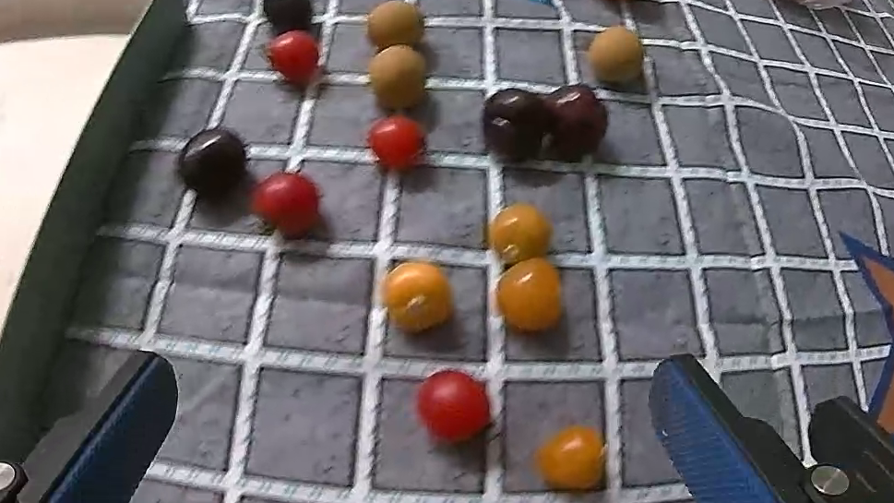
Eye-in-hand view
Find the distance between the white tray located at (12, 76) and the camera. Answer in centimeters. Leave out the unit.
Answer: 25.0
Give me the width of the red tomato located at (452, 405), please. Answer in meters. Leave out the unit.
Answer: 0.021
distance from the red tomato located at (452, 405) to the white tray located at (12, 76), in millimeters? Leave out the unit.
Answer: 277
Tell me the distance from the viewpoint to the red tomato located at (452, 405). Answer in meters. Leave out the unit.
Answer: 0.154
